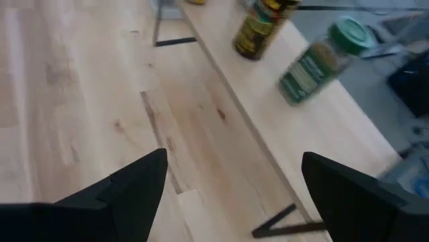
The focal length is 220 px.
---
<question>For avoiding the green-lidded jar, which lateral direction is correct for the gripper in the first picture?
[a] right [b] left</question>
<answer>[b]</answer>
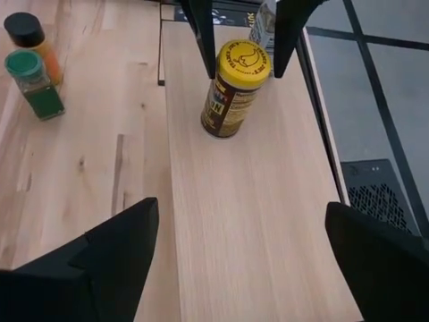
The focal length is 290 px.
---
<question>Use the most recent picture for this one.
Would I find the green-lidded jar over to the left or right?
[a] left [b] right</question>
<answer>[a]</answer>
